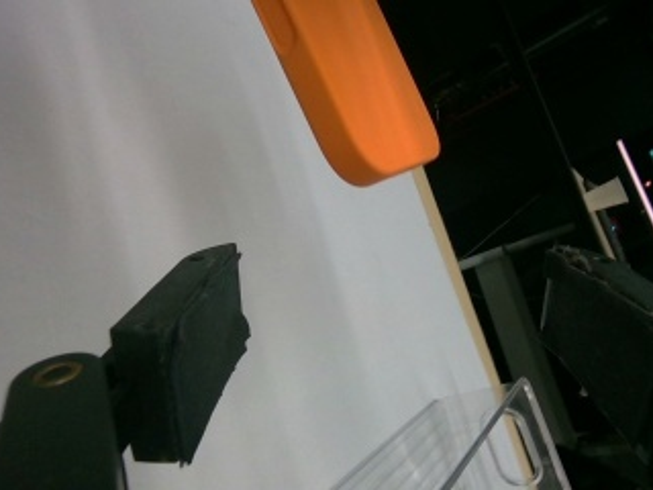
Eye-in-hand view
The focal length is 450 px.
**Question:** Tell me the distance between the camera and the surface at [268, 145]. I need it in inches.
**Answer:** 12.0 inches

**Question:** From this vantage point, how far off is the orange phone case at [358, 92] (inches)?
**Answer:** 5.1 inches

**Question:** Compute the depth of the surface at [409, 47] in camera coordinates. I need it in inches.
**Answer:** 64.4 inches

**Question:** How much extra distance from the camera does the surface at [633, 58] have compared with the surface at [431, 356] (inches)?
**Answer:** 50.8 inches

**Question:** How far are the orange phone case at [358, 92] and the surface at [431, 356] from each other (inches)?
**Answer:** 11.6 inches

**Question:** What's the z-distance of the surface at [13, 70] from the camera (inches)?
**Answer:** 7.5 inches

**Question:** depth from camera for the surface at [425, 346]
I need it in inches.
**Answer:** 14.7 inches

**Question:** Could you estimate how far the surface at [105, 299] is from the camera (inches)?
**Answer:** 7.3 inches

